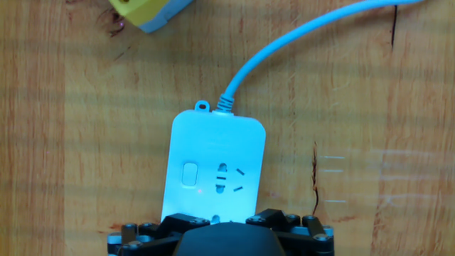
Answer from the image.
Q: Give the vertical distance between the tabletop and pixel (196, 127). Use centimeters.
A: It's 2.8 centimeters up.
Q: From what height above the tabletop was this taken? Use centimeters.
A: It's 27.7 centimeters up.
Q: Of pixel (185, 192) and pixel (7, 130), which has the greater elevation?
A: It's pixel (185, 192).
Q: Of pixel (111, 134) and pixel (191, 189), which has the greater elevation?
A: It's pixel (191, 189).
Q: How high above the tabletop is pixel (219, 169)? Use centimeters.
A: It's 2.8 centimeters up.
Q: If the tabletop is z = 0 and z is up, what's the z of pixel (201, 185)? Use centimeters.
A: It's 2.8 centimeters up.
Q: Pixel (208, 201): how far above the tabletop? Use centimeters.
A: It's 2.8 centimeters up.
